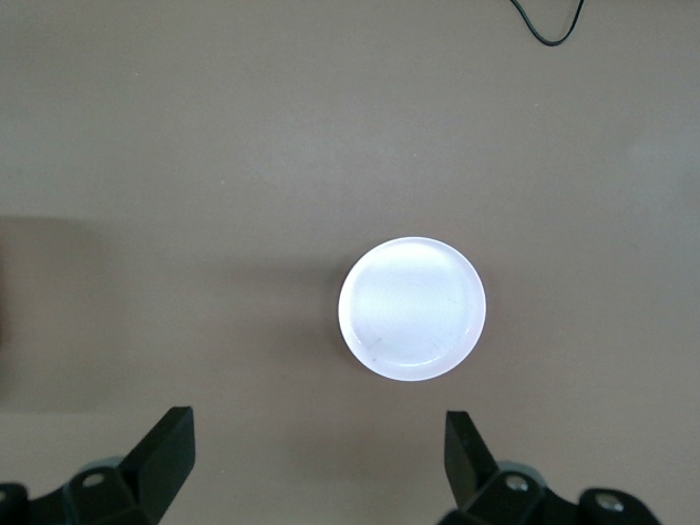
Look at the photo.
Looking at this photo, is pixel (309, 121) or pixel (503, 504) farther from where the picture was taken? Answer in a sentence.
It's pixel (309, 121).
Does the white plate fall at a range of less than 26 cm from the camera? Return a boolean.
False
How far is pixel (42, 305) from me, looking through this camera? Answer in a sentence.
Its depth is about 54.9 cm.
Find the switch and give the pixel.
There isn't a switch in this view.
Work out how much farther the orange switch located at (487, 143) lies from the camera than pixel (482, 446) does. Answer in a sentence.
I can't tell, because I don't see any orange switch.
